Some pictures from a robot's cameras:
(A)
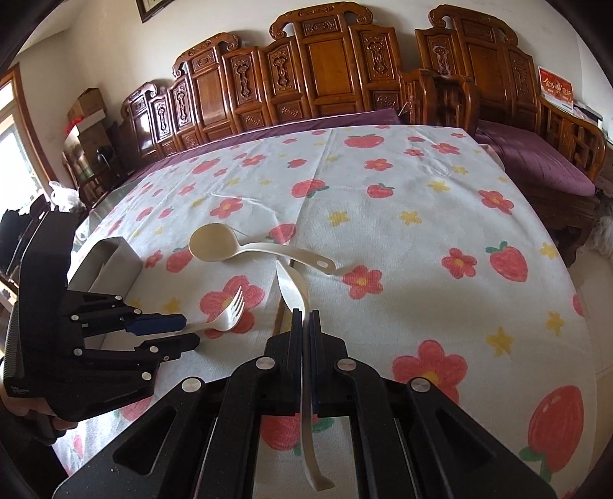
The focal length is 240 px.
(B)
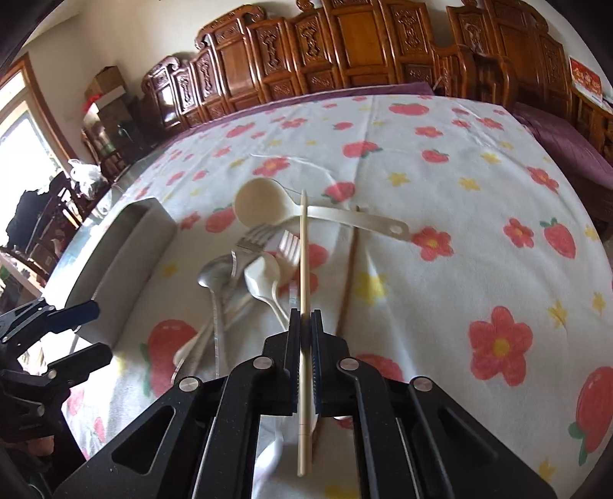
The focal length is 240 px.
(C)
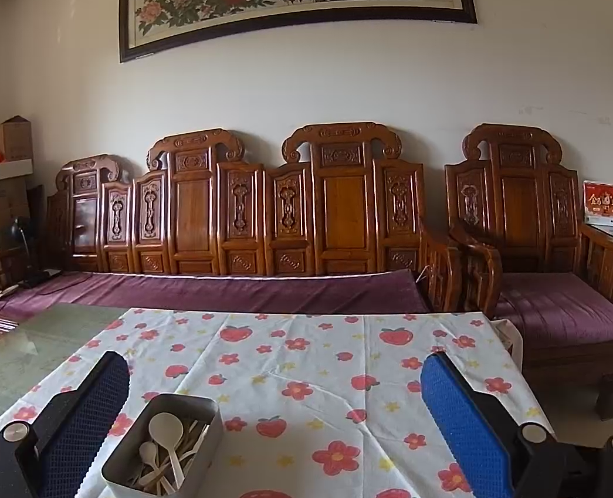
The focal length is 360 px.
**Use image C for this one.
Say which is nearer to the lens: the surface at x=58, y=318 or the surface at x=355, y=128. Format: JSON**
{"value": "surface at x=58, y=318"}

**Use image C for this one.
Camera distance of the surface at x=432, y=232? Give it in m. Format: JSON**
{"value_m": 1.306}

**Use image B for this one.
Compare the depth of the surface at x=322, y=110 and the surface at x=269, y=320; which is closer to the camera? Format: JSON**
{"value": "surface at x=269, y=320"}

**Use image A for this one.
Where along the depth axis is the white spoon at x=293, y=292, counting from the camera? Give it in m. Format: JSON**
{"value_m": 0.162}

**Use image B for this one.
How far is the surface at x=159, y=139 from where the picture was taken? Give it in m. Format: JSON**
{"value_m": 1.503}

